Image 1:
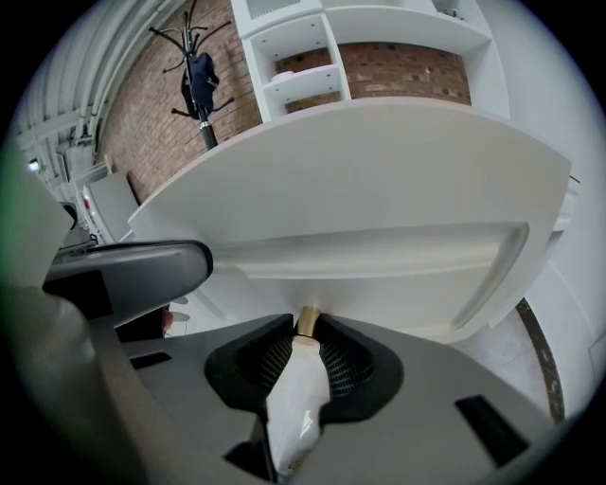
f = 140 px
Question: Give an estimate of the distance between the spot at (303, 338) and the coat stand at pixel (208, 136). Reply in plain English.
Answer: That's roughly 0.726m.

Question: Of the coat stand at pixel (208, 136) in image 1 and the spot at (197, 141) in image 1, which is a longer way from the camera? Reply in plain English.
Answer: The spot at (197, 141) in image 1 is the more distant one.

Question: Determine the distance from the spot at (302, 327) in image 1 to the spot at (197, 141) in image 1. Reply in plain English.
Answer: ~1.263m

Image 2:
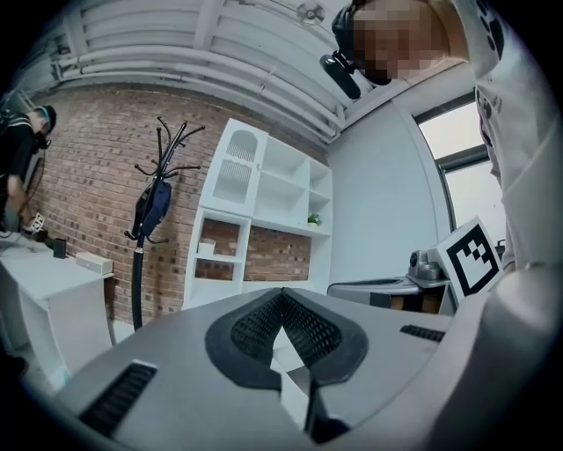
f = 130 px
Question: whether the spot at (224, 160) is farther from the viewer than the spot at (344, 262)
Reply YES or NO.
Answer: NO

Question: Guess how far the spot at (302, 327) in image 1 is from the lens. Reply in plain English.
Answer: 0.095m from the camera.

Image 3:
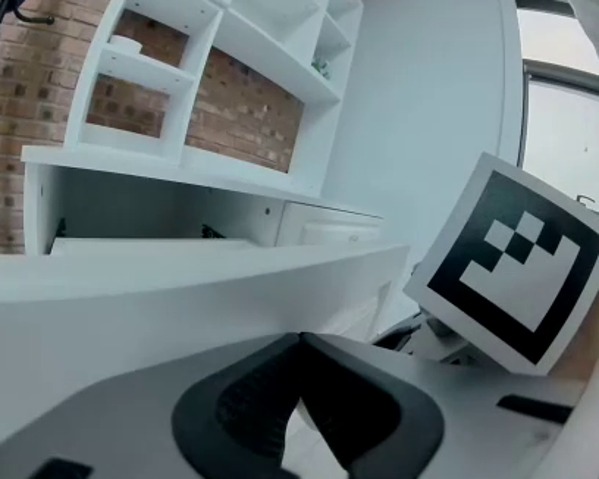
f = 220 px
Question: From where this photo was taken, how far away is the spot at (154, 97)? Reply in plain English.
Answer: 0.661m.

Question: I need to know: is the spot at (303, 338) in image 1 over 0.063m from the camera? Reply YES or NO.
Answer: YES

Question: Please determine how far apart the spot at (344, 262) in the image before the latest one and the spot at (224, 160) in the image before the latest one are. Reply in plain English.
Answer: Straight line: 1.360m.

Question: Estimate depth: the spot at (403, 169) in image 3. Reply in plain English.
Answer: 1.145m.

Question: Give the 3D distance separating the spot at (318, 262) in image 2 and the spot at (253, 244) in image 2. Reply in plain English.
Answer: approx 0.603m

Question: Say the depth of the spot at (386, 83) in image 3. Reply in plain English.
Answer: Roughly 1.148m from the viewpoint.

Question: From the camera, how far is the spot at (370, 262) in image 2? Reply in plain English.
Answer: The depth is 1.035m.

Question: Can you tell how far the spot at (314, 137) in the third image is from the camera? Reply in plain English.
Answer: Its depth is about 1.121m.

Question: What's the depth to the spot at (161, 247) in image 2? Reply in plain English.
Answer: About 0.737m.

